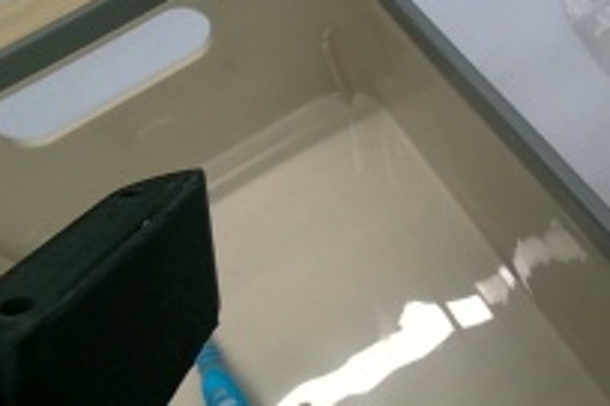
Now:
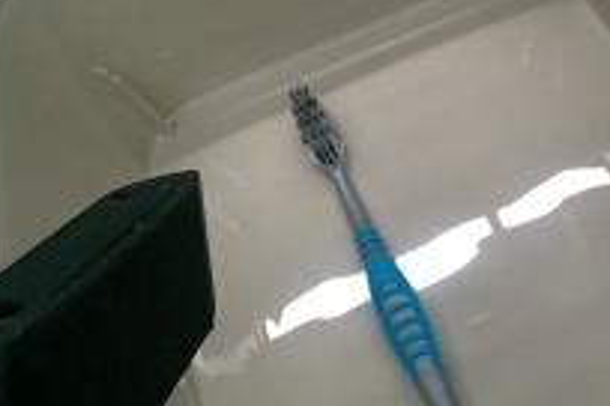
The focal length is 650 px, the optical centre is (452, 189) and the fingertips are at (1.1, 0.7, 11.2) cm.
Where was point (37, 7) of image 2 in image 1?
out of view
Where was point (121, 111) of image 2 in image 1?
out of view
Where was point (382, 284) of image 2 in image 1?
[215, 392]
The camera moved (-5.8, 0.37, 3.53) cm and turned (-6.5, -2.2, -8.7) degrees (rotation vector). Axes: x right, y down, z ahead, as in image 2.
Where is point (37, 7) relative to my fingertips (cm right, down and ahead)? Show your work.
Match in image 1: out of view, so can't triangulate
Estimated depth ≈ 18.2 cm
Right of the camera ≈ -11.8 cm
Down from the camera ≈ -5.2 cm
Offset = (right, down, depth) - fingertips = (-11.8, -5.2, 18.2) - (1.1, 0.7, 11.2) = (-12.9, -5.9, 7.0) cm
Between the fingers? no
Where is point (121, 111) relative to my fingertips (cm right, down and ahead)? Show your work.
Match in image 1: out of view, so can't triangulate
Estimated depth ≈ 21.8 cm
Right of the camera = (x - centre x) · depth / focal length = (121 - 452) · 21.8 / 650 = -11.1 cm
Down from the camera = (y - centre y) · depth / focal length = (111 - 189) · 21.8 / 650 = -2.6 cm
Offset = (right, down, depth) - fingertips = (-11.1, -2.6, 21.8) - (1.1, 0.7, 11.2) = (-12.2, -3.3, 10.6) cm
Between the fingers? no
